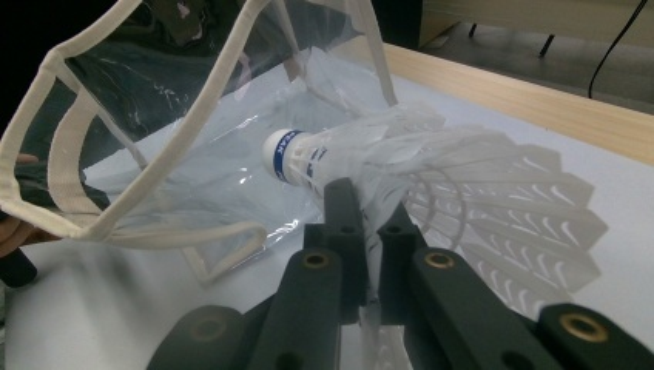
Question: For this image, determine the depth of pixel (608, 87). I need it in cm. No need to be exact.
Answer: 137

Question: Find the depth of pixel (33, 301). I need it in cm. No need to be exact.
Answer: 31

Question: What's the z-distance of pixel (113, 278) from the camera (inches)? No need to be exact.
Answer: 12

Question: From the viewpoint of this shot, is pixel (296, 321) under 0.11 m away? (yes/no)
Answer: yes

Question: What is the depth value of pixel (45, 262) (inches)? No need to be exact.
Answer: 13

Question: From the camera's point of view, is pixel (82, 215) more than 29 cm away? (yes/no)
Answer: no

